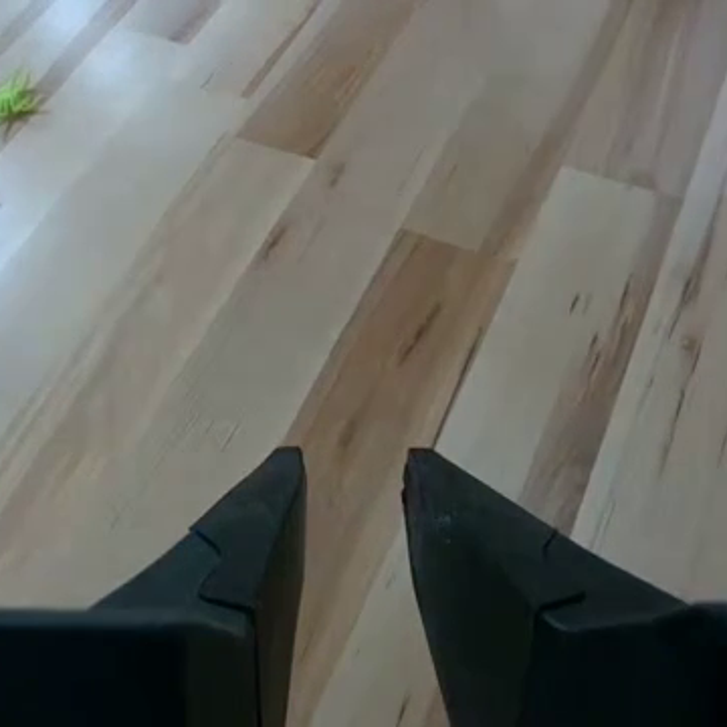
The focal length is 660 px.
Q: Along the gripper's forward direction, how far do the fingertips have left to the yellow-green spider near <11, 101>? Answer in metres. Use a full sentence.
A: Only counting the approach direction, the yellow-green spider near <11, 101> is forward of the fingertip plane by 0.228 m.
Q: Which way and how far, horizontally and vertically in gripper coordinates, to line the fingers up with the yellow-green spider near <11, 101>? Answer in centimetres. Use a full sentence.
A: Aligning the claw with the yellow-green spider near <11, 101> in the tool frame takes 14.5 cm left and 6.9 cm up.
